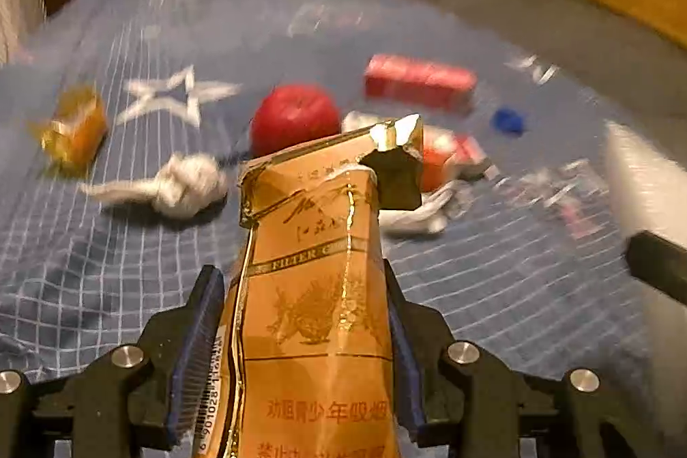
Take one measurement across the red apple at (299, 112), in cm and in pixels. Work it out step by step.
Physical span ≈ 7.1 cm
Edge pixels: (249, 128), (334, 102)
Apparent span = √((334 − 249)² + (128 − 102)²) = 89 px
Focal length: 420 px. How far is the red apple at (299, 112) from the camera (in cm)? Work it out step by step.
Depth = focal length × physical span / apparent span = 420 × 7.1 / 89 = 33.5 cm
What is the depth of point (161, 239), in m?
0.265
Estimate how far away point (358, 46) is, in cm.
61.4
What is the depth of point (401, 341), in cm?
7.3
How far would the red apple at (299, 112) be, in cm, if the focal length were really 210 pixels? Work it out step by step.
Depth = focal length × physical span / apparent span = 210 × 7.1 / 89 = 16.8 cm
